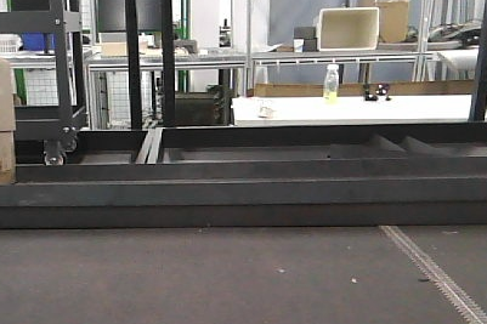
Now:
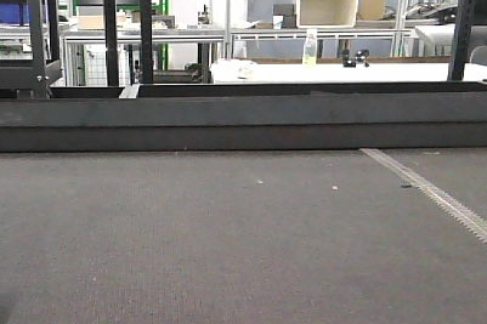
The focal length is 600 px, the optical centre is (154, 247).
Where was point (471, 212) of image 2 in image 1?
[486, 317]
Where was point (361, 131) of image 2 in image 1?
[380, 210]
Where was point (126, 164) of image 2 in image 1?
[153, 246]
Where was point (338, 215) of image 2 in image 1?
[356, 318]
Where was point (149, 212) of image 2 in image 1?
[176, 312]
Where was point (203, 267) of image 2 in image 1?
out of view
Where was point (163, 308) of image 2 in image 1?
out of view
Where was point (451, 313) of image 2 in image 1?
out of view
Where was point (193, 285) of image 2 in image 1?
out of view
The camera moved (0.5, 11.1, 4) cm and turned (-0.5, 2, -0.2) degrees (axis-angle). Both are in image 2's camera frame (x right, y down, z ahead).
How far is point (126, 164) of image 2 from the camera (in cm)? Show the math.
Match in image 1: (153, 246)
Lens distortion: small
Corrected for the turn = (153, 246) rotated by (0.5, -2, 0.2) degrees = (132, 241)
Parallax in y = 241 - 164 = 77 px
Pixels from centre = 241 - 247 = -6 px
Depth = (focal length · move down - pixels from centre · move ahead) / parallax = (600 · 11.1 - (-6) · 4) / 77 = (6660 - (-24)) / 77 = 6684 / 77 = 86.8 cm
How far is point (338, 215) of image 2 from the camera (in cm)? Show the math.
Match in image 1: (356, 318)
Lens distortion: small
Corrected for the turn = (356, 318) rotated by (0.5, -2, 0.2) degrees = (333, 313)
Parallax in y = 313 - 215 = 98 px
Pixels from centre = 313 - 247 = 66 px
Depth = (focal length · move down - pixels from centre · move ahead) / parallax = (600 · 11.1 - 66 · 4) / 98 = (6660 - 264) / 98 = 6396 / 98 = 65.3 cm
